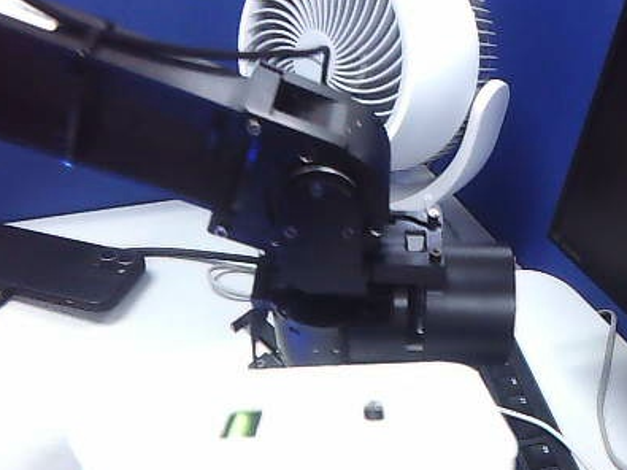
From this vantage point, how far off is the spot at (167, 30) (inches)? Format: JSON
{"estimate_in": 28.9}
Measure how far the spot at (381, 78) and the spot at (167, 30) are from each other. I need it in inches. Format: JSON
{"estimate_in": 10.0}
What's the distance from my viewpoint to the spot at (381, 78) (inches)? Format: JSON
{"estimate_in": 23.0}
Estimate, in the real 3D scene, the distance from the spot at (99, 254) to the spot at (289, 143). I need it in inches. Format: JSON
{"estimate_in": 19.5}
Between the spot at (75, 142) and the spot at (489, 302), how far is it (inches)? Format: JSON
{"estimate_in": 7.1}
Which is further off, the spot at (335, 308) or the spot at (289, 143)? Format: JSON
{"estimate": "spot at (335, 308)"}
